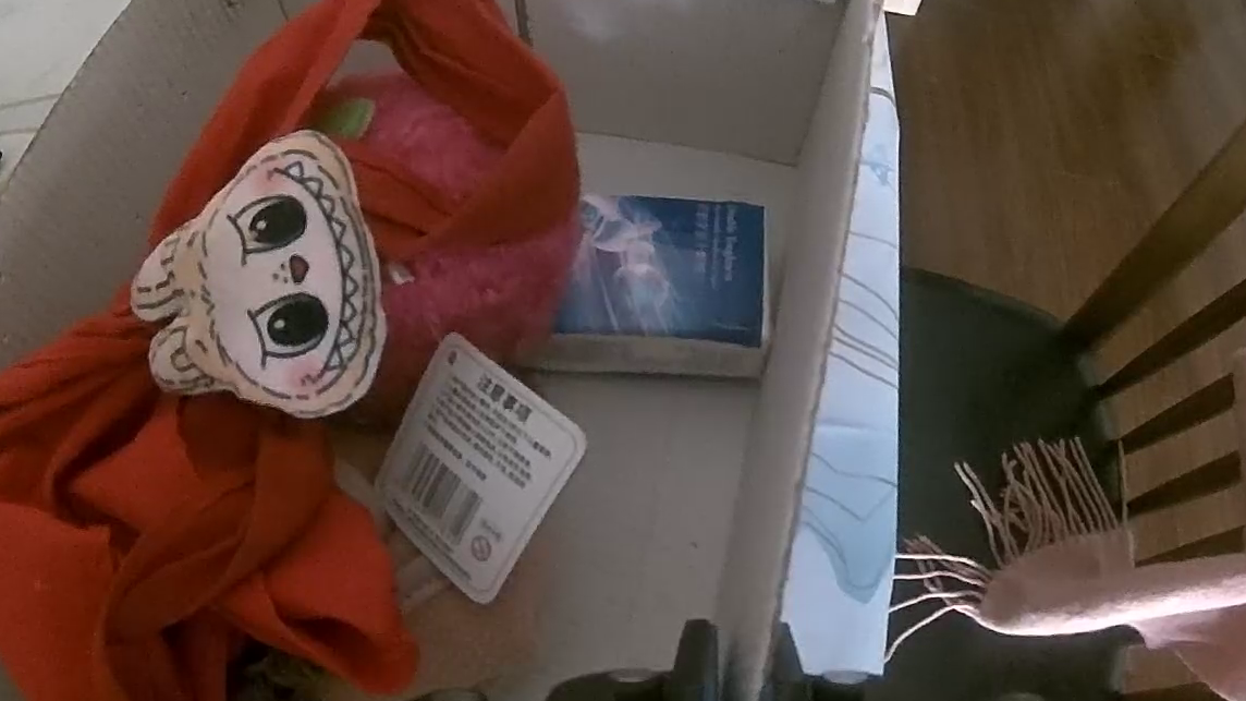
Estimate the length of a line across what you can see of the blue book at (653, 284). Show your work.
Physical span ≈ 5.2 cm
Edges: (651, 371), (657, 197)
Span in the image = √((657 - 651)² + (371 - 197)²) = 174 px
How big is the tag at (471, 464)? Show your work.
Physical span ≈ 4.3 cm
Edges: (418, 551), (523, 382)
Span in the image = √((523 - 418)² + (551 - 382)²) = 199 px
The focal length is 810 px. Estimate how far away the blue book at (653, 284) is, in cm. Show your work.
Depth = focal length × physical span / span in the image = 810 × 5.2 / 174 = 24.2 cm
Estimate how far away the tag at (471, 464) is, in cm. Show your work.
Depth = focal length × physical span / span in the image = 810 × 4.3 / 199 = 17.5 cm
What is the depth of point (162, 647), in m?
0.129
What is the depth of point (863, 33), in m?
0.169
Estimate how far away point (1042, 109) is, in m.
1.276
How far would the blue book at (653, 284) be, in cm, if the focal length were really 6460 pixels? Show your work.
Depth = focal length × physical span / span in the image = 6460 × 5.2 / 174 = 193.1 cm
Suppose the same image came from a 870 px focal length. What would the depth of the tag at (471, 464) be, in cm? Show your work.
Depth = focal length × physical span / span in the image = 870 × 4.3 / 199 = 18.8 cm
